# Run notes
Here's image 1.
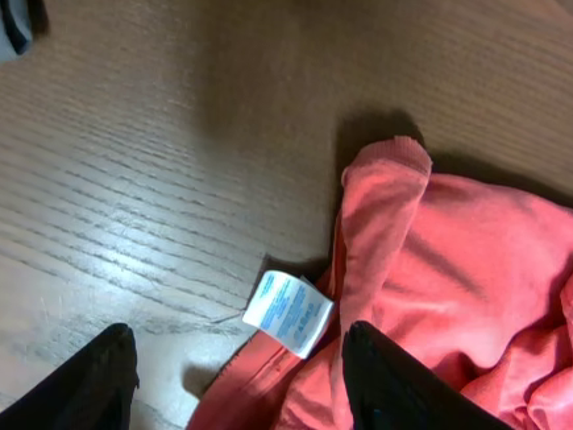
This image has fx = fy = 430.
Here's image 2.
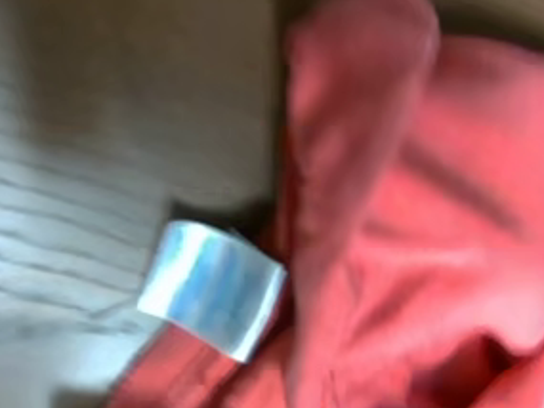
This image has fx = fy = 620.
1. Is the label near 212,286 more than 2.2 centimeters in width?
yes
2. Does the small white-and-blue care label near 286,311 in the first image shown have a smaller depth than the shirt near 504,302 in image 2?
no
